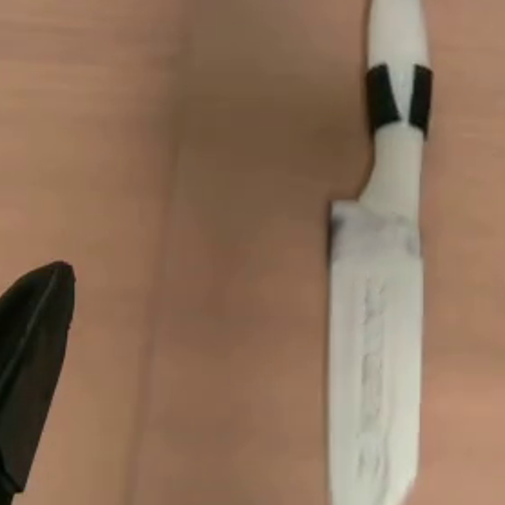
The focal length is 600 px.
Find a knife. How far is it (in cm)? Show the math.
Pixel: (375, 247)
Endpoints: (331, 269), (421, 272)
Apparent span = √((421 − 331)² + (272 − 269)²) = 90 px
Real span ≈ 4.5 cm
Distance from the camera = focal length × real span ÷ apparent span = 600 × 4.5 ÷ 90 = 30.0 cm
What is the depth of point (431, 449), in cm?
28.9
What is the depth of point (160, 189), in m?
0.313
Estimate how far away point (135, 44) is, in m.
0.327
